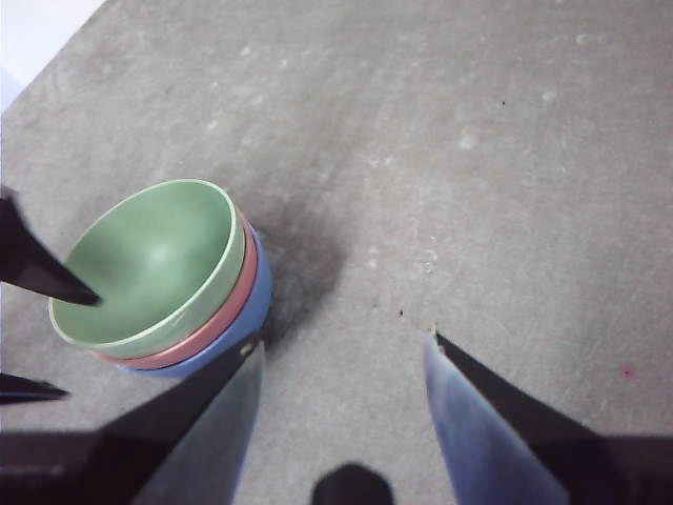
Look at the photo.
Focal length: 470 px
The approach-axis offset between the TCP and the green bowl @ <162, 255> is 0.273 m.
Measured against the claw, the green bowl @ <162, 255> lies left.
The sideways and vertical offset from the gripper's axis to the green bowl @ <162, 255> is 0.160 m to the left and 0.082 m down.
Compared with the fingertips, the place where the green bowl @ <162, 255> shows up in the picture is higher.
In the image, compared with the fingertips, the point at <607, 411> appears lower.
